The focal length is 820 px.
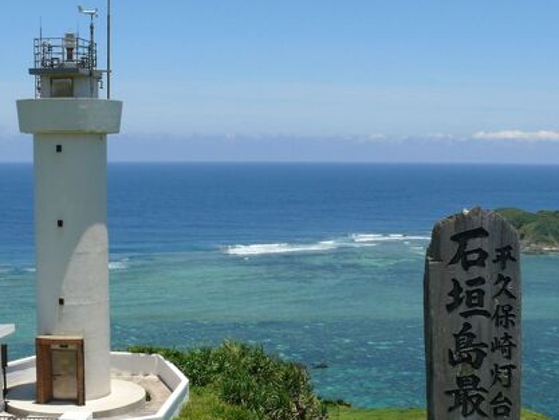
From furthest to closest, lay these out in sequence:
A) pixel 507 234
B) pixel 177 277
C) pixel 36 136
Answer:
pixel 177 277, pixel 36 136, pixel 507 234

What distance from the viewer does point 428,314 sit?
5.85m

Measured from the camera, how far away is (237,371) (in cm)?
1948

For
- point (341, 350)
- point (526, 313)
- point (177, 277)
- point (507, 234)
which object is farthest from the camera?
point (177, 277)

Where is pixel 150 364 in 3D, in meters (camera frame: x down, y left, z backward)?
(3.74, 3.11, -19.94)

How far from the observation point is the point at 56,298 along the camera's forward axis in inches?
662

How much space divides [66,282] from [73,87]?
3.98 meters

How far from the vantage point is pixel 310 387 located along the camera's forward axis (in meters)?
19.7

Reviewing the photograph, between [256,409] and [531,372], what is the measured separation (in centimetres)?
1890

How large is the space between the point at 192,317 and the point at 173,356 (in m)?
21.6

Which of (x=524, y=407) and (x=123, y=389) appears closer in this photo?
(x=123, y=389)

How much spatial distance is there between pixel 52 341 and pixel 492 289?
12595mm

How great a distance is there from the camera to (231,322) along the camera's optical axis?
41227 mm

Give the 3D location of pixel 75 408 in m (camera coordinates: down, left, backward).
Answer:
(3.92, 4.02, -16.31)

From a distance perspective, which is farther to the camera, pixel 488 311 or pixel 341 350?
pixel 341 350

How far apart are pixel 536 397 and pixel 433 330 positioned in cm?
2607

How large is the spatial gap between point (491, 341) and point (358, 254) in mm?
63965

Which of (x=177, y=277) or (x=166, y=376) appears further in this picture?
(x=177, y=277)

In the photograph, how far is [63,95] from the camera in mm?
17157

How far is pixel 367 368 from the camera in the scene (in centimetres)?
3322

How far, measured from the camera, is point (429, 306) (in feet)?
19.4

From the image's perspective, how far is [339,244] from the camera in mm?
77367

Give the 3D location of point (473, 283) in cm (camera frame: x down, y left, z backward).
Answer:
(54, -141, -591)
